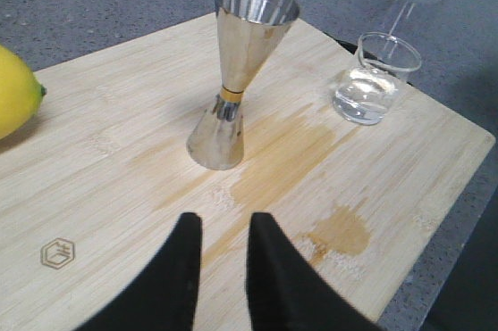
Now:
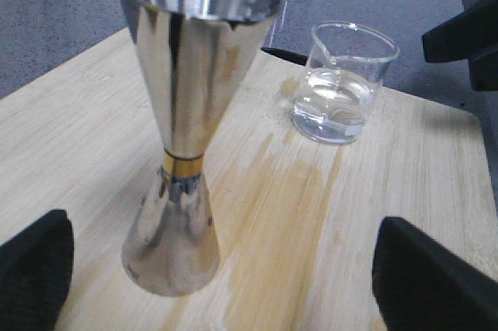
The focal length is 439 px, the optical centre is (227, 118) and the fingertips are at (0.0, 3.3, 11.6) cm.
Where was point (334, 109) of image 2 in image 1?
[361, 97]
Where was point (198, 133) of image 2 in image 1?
[240, 78]
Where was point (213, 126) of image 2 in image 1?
[250, 76]
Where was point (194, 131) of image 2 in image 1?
[237, 76]
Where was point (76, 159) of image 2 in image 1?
[179, 82]
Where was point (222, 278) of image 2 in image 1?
[238, 170]
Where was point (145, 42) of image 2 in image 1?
[221, 24]
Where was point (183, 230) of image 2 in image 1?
[221, 132]
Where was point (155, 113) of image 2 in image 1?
[220, 63]
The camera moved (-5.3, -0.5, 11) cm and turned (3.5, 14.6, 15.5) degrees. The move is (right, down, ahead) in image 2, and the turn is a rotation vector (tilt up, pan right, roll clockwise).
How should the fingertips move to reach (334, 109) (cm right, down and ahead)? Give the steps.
In image 1: (361, 97)
Lens distortion: small
Corrected for the turn = (361, 97) rotated by (-3.5, -14.6, -15.5) degrees = (240, 105)
Shift in x = 240 − 334 = -94 px
Pixels from centre = 240 − 227 = 13 px
Depth = (focal length × move right − pixels from centre × move ahead) ÷ shift = (439 × (-5.3) − 13 × 11) ÷ (-94) = (-2326.7 − 143) ÷ (-94) = -2469.7 ÷ (-94) = 26.3 cm
Right of the camera = (x − centre x) × depth ÷ focal length = (334 − 227) × 26.3 ÷ 439 = 6.4 cm
Down from the camera = (y − centre y) × depth ÷ focal length = (109 − 118) × 26.3 ÷ 439 = -0.5 cm
Offset = (right, down, depth) − fingertips = (6.4, -0.5, 26.3) − (0.0, 3.3, 11.6) = (6.4, -3.8, 14.7) cm
Would closing now pinch that exact spot? no
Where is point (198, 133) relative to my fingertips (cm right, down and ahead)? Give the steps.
In image 1: (240, 78)
Lens distortion: small
Corrected for the turn = (240, 78) rotated by (-3.5, -14.6, -15.5) degrees = (120, 117)
Shift in x = 120 − 198 = -78 px
Pixels from centre = 120 − 227 = -107 px
Depth = (focal length × move right − pixels from centre × move ahead) ÷ shift = (439 × (-5.3) − (-107) × 11) ÷ (-78) = (-2326.7 − (-1177)) ÷ (-78) = -1149.7 ÷ (-78) = 14.7 cm
Right of the camera = (x − centre x) × depth ÷ focal length = (198 − 227) × 14.7 ÷ 439 = -1.0 cm
Down from the camera = (y − centre y) × depth ÷ focal length = (133 − 118) × 14.7 ÷ 439 = 0.5 cm
Offset = (right, down, depth) − fingertips = (-1.0, 0.5, 14.7) − (0.0, 3.3, 11.6) = (-1.0, -2.8, 3.1) cm
Would closing now pinch that exact spot? no
